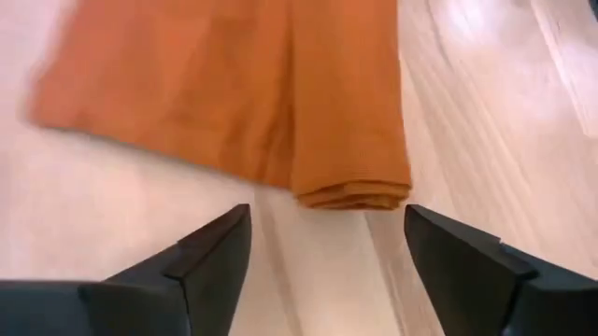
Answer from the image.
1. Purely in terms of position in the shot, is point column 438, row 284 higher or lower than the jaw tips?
Lower
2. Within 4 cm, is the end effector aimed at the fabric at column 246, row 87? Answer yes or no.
No
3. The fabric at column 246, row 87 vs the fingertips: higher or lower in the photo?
Higher
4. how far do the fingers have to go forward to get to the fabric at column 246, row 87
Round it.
Roughly 2 in
